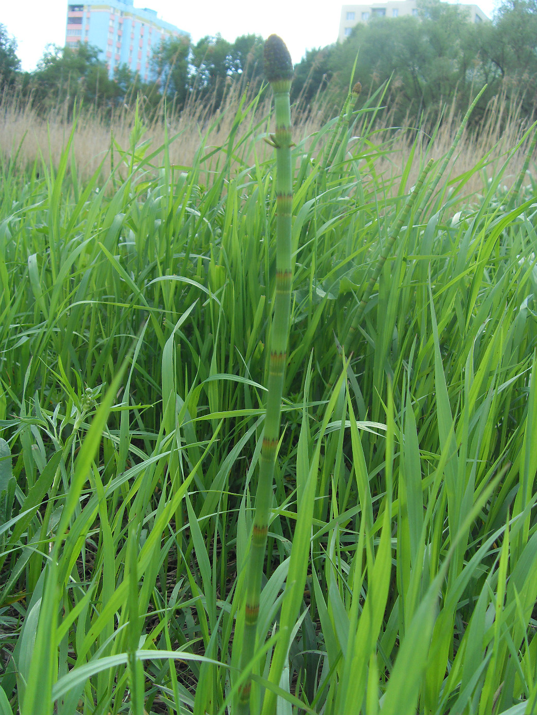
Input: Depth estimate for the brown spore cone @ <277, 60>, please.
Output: The depth is 10.8 inches.
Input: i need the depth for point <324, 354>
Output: Approximately 28.3 inches.
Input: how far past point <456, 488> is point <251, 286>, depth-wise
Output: I'd say 10.7 inches.
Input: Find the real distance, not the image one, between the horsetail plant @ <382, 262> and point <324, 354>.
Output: approx 5.0 inches
